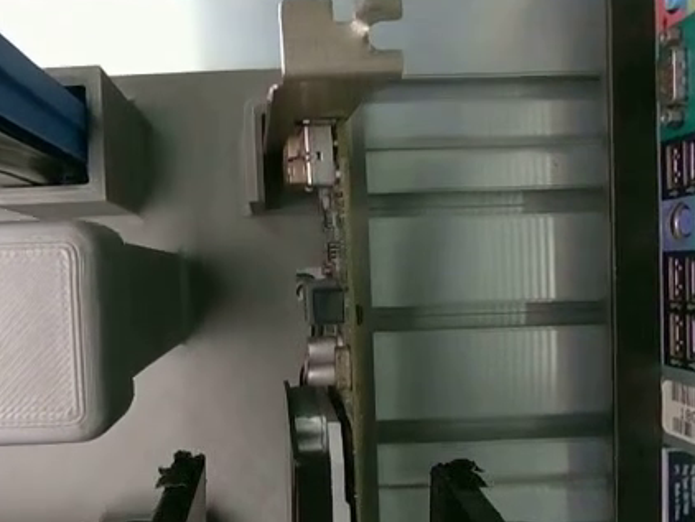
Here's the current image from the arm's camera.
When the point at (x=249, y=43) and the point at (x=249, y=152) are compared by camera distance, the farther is the point at (x=249, y=43).
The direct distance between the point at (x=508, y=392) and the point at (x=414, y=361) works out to 1.4 inches.
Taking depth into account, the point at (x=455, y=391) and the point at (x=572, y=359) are 1.7 inches apart.
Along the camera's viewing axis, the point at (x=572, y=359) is 9.2 inches out.
